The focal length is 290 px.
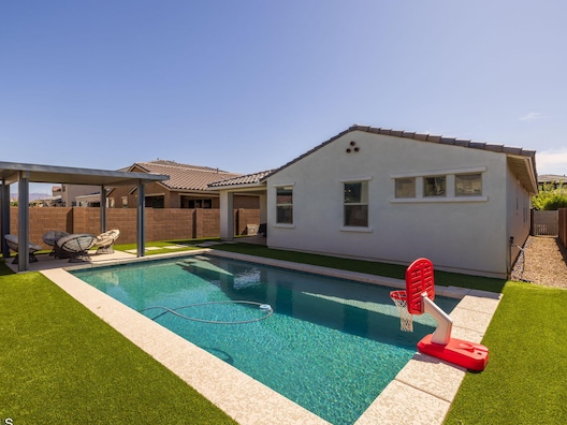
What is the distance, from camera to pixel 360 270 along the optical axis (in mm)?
9904

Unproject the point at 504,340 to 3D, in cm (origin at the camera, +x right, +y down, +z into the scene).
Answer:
(340, 198, 457)

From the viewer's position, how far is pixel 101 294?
274 inches

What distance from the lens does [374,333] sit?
5844mm

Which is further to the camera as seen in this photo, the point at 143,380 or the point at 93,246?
the point at 93,246

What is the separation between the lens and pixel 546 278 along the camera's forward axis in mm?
9071

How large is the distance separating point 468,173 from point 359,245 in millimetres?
4648

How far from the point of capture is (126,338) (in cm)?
452

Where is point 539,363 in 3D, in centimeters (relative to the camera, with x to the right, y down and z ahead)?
(333, 196, 386)

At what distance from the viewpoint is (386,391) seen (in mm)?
3315

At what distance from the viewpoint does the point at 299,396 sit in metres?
3.83

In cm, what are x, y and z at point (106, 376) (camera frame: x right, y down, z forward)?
(-208, 193, 341)

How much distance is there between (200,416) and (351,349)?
3.15 m

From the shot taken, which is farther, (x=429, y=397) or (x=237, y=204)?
(x=237, y=204)

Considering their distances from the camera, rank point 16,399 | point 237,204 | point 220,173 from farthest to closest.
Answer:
point 220,173 → point 237,204 → point 16,399

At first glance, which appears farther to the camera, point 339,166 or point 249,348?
point 339,166

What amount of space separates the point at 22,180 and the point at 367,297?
11.6m

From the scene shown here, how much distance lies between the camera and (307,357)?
15.9ft

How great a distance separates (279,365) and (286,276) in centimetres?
574

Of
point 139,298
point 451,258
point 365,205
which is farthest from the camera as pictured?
point 365,205

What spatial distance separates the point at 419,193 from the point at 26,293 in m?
11.8

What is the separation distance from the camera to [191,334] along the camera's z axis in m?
5.85

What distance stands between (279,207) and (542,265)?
11.1 m
